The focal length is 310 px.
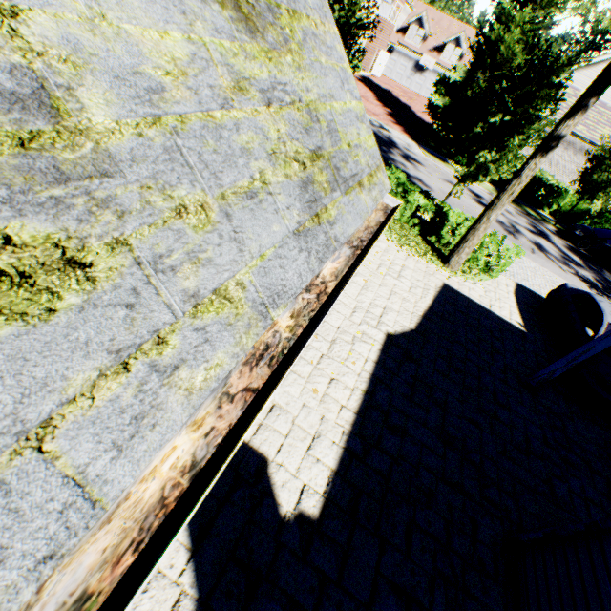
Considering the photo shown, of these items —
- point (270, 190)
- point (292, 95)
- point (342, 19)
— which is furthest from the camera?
point (342, 19)

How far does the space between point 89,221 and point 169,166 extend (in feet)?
1.32

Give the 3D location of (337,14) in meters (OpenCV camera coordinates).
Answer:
(1.17, -10.61, 11.15)

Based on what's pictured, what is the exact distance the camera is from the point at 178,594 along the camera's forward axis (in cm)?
318

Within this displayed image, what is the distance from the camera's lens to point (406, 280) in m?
9.23

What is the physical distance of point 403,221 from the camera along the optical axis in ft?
39.4

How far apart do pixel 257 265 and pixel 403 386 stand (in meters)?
5.62

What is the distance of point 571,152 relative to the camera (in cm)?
2367

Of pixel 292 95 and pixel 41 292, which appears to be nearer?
pixel 41 292

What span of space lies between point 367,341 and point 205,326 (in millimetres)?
5936

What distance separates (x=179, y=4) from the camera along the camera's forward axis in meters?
1.36

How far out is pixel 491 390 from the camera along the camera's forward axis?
7.17 meters

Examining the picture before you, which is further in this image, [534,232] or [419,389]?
[534,232]

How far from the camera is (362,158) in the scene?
2895mm

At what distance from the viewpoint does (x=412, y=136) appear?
2528cm

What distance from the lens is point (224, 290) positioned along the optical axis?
128 cm

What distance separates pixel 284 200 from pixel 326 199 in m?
0.51

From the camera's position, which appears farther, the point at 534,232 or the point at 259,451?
the point at 534,232

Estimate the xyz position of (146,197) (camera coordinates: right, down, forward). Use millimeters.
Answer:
(-557, -380, 1071)

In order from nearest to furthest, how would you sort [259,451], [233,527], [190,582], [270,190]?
[270,190] → [190,582] → [233,527] → [259,451]

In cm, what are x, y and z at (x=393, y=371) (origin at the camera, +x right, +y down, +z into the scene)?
(187, 140, 646)

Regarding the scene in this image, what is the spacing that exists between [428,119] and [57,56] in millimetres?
36436

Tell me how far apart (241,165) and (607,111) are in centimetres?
3484
